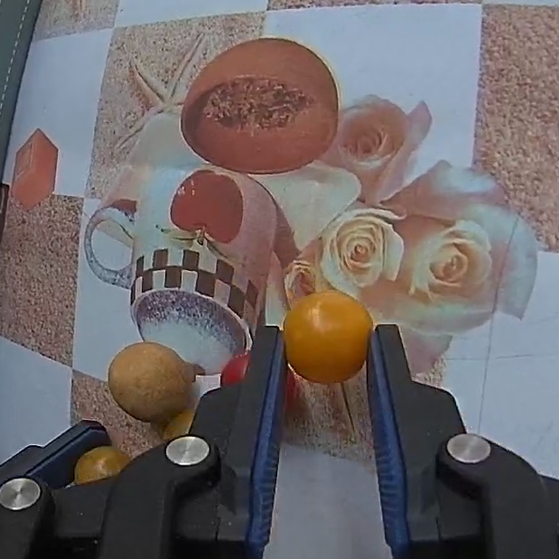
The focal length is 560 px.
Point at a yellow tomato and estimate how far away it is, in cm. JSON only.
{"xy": [329, 328], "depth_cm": 11.7}
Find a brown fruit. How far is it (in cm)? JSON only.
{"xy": [148, 380], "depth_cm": 14.7}
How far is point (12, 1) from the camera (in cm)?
19.7
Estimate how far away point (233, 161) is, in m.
0.165
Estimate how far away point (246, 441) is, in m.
0.079
